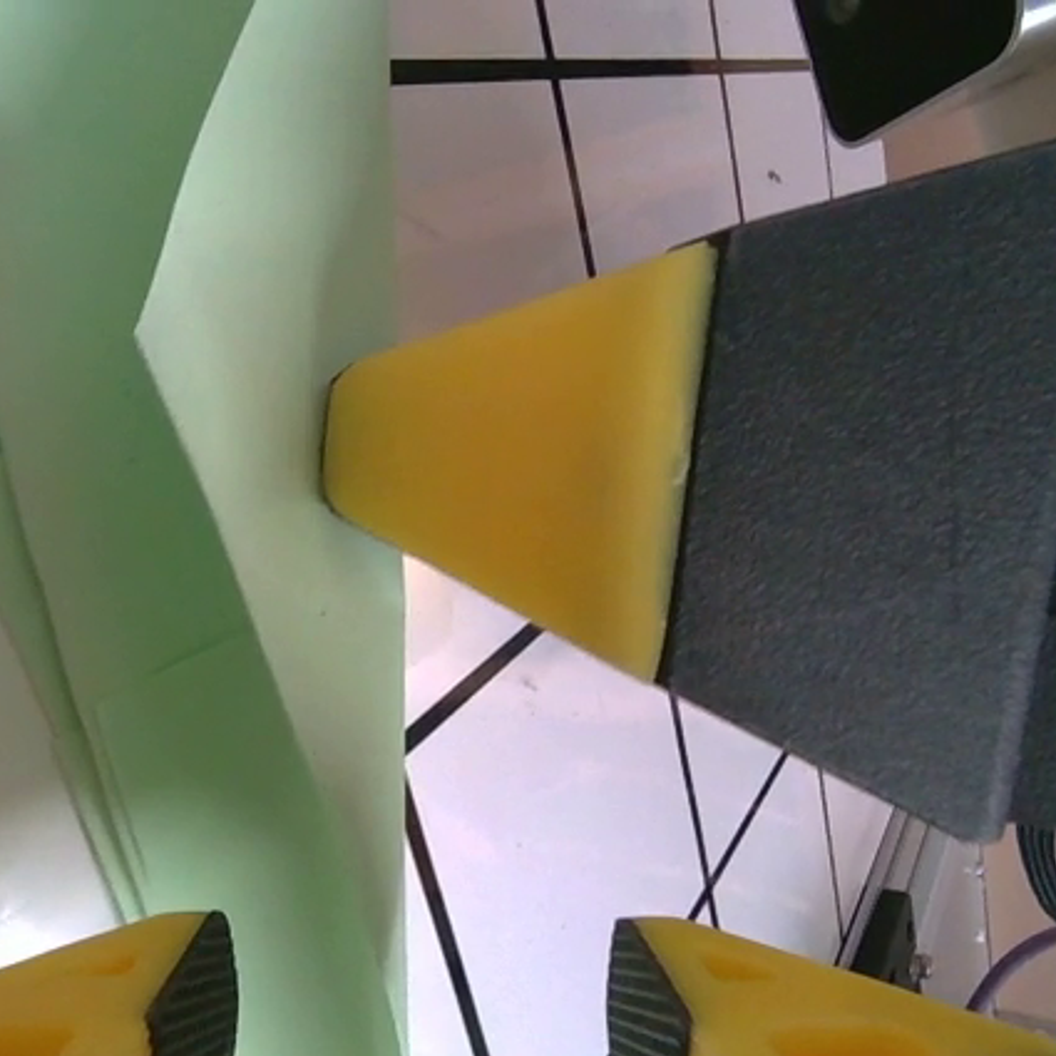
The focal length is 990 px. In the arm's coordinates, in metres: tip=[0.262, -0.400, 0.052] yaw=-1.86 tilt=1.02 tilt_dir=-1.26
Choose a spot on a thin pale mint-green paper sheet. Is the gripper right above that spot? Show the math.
Thin pale mint-green paper sheet: at (45, 113)
Spot straight below the gripper: (167, 899)
Gap right in the picture ~ -0.017 m
Gap up in the picture ~ 0.089 m
Picture right, in the arm's axes = (cos(yaw), sin(yaw)) = (cos(-1.86), sin(-1.86)) = (-0.285, -0.958)
Picture up, in the arm's axes = (-sin(yaw), cos(yaw)) = (0.958, -0.285)
Move = gap right * picture right + gap up * picture up = -0.017 * (-0.285, -0.958) + 0.089 * (0.958, -0.285) = (0.090, -0.009) m
Goal = tip + move = (0.262, -0.400) + (0.090, -0.009) = (0.352, -0.409) m
Length of the move = sqrt(0.090**2 + (-0.009)**2) = 0.090 m
Lined up (within 0.02 m)? 0.090 >= 0.02, so no
